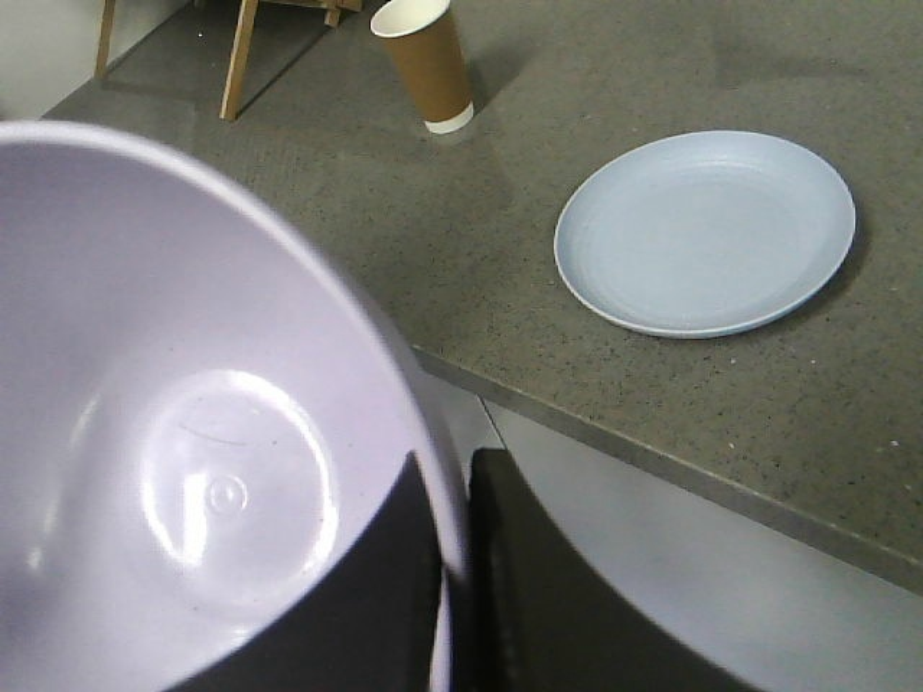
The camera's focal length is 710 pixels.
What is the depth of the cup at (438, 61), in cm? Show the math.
Real span ≈ 6.9 cm
Edge pixels: (398, 72), (462, 56)
Apparent span = √((462 - 398)² + (72 - 56)²) = 66 px
Depth = focal length × real span / apparent span = 710 × 6.9 / 66 = 74.2 cm
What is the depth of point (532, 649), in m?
0.06
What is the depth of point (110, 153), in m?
0.12
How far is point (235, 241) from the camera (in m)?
0.13
